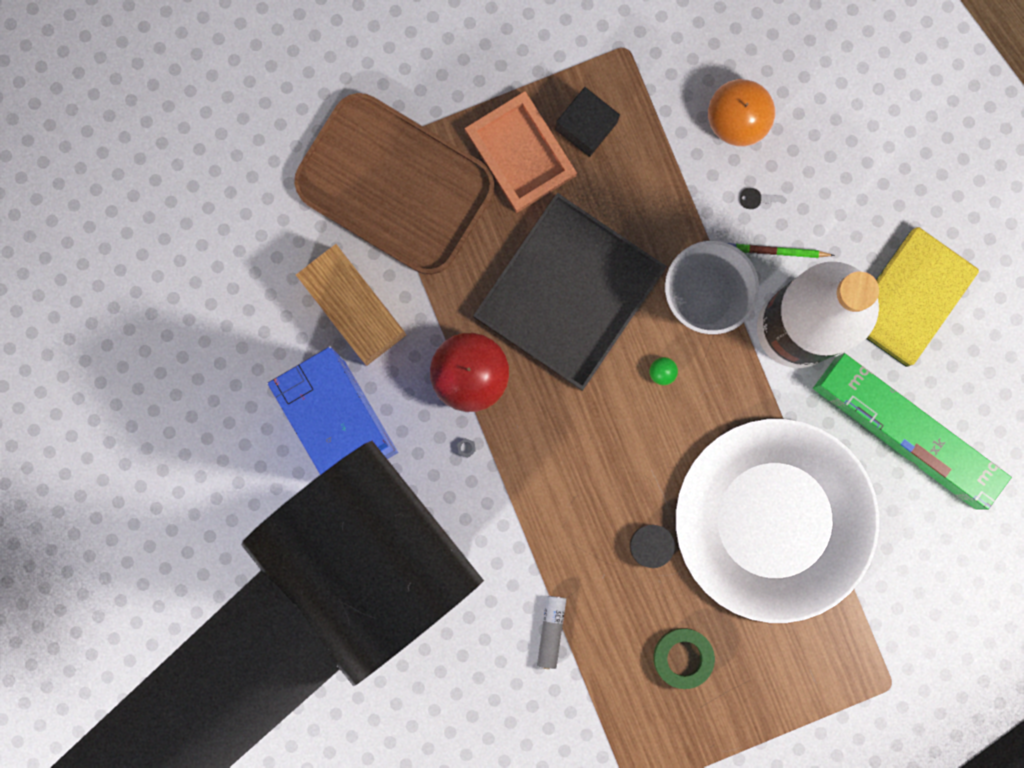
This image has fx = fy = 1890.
[request] distance from camera to the pencil near (781, 251)?
A. 12 feet B. 6 feet
[reply] B
[request] Less than 4 feet between the lens and the ball near (663, 371)?
A. Yes B. No
[reply] B
[request] I'd like the distance from the camera to the tray near (394, 183).
A. 6 feet B. 9 feet C. 4 feet
[reply] A
